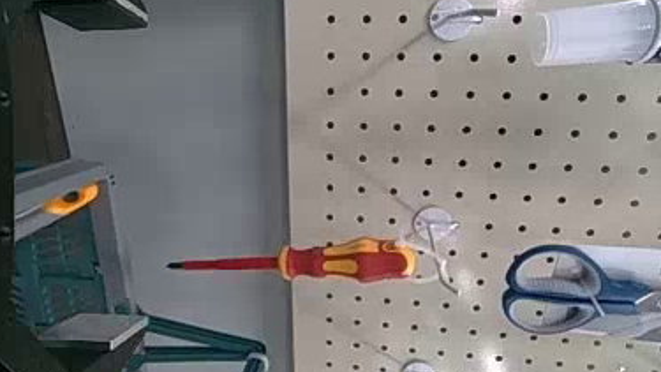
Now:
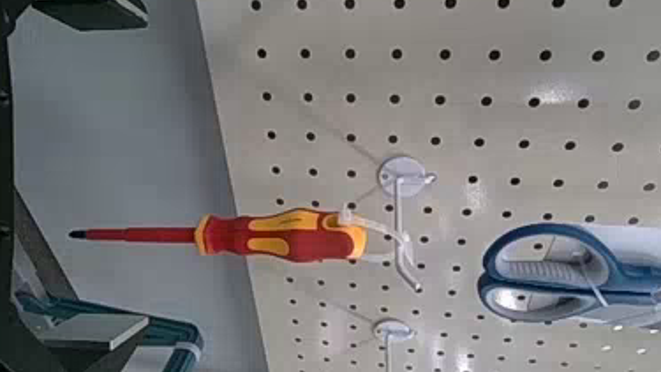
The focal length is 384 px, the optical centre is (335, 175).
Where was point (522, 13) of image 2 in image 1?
[521, 103]
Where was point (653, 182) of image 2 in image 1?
[629, 230]
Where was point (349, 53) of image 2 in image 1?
[396, 127]
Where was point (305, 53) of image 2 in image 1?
[364, 126]
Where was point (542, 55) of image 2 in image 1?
[535, 132]
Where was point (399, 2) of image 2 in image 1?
[433, 93]
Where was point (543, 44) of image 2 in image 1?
[536, 125]
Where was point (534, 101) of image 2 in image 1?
[533, 165]
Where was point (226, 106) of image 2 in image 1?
[296, 164]
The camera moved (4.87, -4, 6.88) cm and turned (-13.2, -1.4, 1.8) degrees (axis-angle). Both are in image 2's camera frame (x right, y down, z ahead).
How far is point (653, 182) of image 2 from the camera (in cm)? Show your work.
In image 1: (629, 230)
Lens distortion: small
Corrected for the turn = (629, 230) rotated by (13.2, 1.4, -1.8) degrees = (643, 132)
Shift in y = 132 - 182 = -50 px
Pixels from centre = 132 - 175 = -43 px
Depth = (focal length * move down - pixels from centre * move ahead) / shift = (384 * (-4) - (-43) * 6.88) / (-50) = (-1536 - (-295.84)) / (-50) = -1240.16 / (-50) = 24.8 cm
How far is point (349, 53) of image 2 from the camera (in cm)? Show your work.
In image 1: (396, 127)
Lens distortion: small
Corrected for the turn = (396, 127) rotated by (13.2, 1.4, -1.8) degrees = (407, 30)
Shift in x = 407 - 349 = 58 px
Pixels from centre = 407 - 335 = 72 px
Depth = (focal length * move right - pixels from centre * move ahead) / shift = (384 * 4.87 - 72 * 6.88) / 58 = (1870.08 - 495.36) / 58 = 1374.72 / 58 = 23.7 cm
